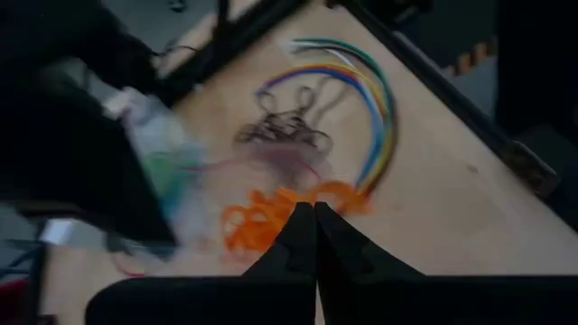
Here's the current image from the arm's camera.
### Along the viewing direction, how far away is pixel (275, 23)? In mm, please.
526mm

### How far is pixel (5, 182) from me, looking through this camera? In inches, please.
4.6in

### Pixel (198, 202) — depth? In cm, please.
44.4cm

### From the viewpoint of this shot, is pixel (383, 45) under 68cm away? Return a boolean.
True

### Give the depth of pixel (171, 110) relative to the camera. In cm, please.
57.4cm

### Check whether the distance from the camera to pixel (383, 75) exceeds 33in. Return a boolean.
False

